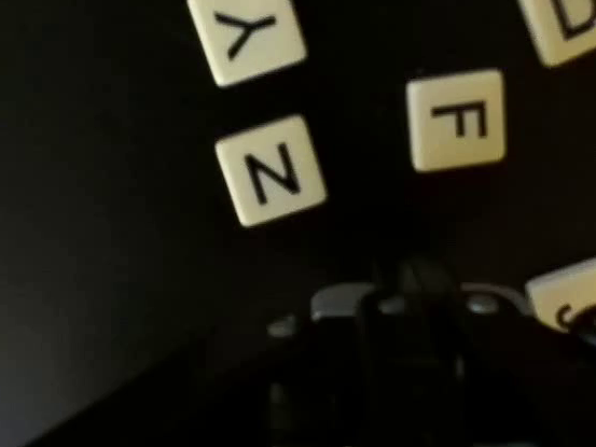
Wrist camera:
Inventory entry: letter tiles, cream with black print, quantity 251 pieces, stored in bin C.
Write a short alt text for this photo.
Cream letter tiles scattered on a dark surface, with a dark gripper at the bottom.

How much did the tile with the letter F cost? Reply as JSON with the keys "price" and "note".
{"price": null, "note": "The price can't be told from the photo."}

I want to know how far the spot at pixel (238,315) is from the camera.
~6.9 inches

If I'm looking through this camera, how far away is the partly hidden block @ (576,287)?
~7.2 inches

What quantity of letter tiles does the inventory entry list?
251 pieces

Give me the range from the camera to the spot at pixel (140,99).
~6.2 inches

The spot at pixel (567,159): less than 9.7 inches from camera?
yes

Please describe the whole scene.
Several cream-coloured letter tiles with dark letters lie spread out on a dark surface, some of them cut off by the edges of the photo. At the bottom, a dark mechanical shape, probably the gripper, reaches into view. The lighting is dim and the picture is a little blurry.

